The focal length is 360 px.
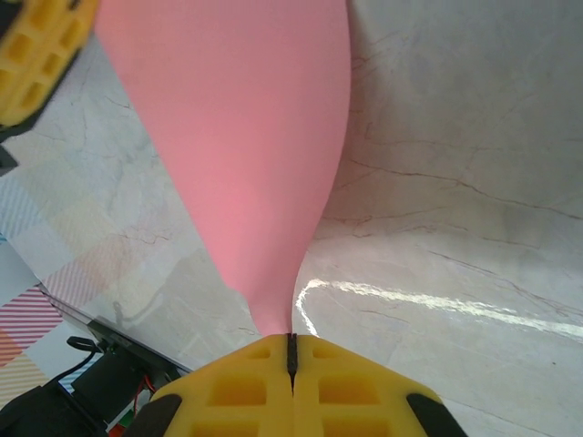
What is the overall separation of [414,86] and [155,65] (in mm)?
90

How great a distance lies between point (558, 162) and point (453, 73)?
0.091ft

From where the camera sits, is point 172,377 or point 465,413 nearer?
point 465,413

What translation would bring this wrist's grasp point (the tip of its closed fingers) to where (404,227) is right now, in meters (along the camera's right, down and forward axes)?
(0.032, -0.033, 0.009)

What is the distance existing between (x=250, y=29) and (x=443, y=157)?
59 millimetres

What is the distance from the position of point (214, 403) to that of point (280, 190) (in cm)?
7.0

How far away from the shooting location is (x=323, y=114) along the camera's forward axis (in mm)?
95

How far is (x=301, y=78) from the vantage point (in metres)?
0.093

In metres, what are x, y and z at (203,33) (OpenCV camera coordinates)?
(-0.024, -0.054, 0.104)

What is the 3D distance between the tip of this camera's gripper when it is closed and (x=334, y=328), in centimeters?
6.3

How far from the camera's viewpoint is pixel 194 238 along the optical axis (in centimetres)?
17.9

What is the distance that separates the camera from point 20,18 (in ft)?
0.279

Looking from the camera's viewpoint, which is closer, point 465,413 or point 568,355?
point 568,355

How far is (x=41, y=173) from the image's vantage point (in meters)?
0.264

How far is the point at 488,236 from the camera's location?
3.49 inches

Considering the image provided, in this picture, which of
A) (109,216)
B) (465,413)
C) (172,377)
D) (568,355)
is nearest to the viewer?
(568,355)

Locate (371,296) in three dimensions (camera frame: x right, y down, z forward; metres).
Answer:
(0.030, 0.027, 0.127)

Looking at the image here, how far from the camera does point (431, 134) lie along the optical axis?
0.272ft

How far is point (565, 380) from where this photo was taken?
99 millimetres

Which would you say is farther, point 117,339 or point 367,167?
point 117,339

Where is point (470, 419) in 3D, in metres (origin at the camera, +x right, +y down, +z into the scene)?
(0.069, 0.075, 0.133)

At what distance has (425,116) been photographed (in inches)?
3.21

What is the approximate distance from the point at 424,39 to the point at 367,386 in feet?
0.232

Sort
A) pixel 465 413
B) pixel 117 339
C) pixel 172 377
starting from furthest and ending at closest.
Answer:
pixel 117 339
pixel 172 377
pixel 465 413

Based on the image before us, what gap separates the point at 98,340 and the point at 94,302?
10.5 centimetres

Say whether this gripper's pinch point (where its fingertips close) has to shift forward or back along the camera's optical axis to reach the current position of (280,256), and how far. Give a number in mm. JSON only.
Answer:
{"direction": "forward", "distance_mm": 48}

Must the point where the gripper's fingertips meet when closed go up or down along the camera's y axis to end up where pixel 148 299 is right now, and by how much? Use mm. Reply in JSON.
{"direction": "down", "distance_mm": 27}
